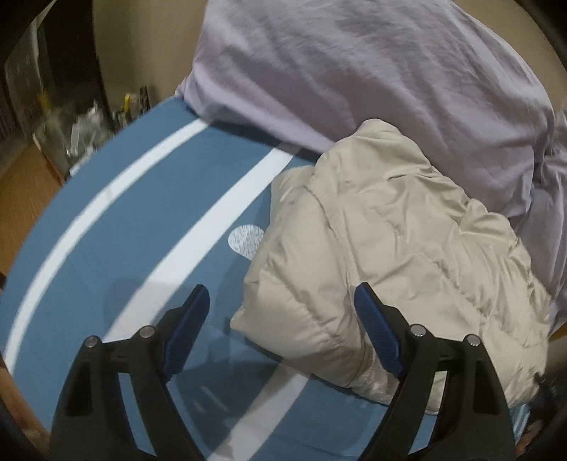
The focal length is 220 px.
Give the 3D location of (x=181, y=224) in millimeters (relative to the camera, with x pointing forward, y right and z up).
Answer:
(189, -94, 7)

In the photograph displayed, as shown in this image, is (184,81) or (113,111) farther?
(113,111)

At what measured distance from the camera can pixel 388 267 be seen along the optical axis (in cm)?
12.9

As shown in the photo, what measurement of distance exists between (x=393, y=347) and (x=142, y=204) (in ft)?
0.77

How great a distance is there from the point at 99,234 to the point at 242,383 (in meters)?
0.20

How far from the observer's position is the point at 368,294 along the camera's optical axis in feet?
0.32

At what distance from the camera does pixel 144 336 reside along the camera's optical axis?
6.4 cm

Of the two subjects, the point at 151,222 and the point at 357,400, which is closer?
the point at 357,400

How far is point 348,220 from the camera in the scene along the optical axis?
0.463ft

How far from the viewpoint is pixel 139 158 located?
22.0 centimetres

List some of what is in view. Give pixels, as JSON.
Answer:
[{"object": "cream puffer jacket", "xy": [397, 255]}]

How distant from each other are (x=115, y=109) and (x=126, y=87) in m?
0.11

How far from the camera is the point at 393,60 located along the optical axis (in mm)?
152

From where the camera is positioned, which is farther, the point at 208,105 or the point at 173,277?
the point at 208,105

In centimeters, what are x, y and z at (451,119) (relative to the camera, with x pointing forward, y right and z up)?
(15.9, 18.4, 12.2)

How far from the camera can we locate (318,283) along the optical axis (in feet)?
0.38

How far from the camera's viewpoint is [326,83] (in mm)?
196

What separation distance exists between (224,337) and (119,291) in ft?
0.34
